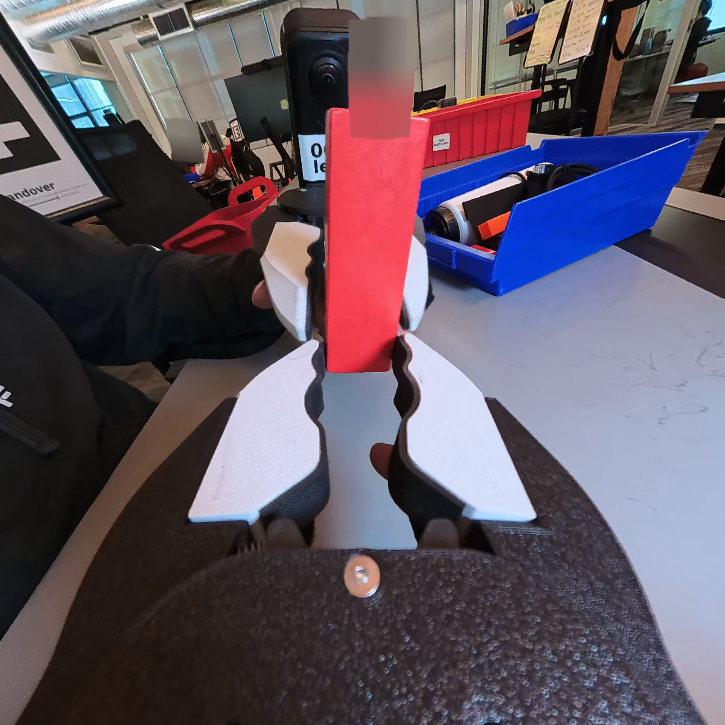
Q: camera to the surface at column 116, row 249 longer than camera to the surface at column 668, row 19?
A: No.
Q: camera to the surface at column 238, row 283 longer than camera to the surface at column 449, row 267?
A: No.
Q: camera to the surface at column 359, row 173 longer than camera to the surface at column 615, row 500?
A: No.
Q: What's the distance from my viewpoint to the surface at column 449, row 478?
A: 69 mm.
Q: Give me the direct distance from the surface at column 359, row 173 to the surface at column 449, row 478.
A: 89 mm.
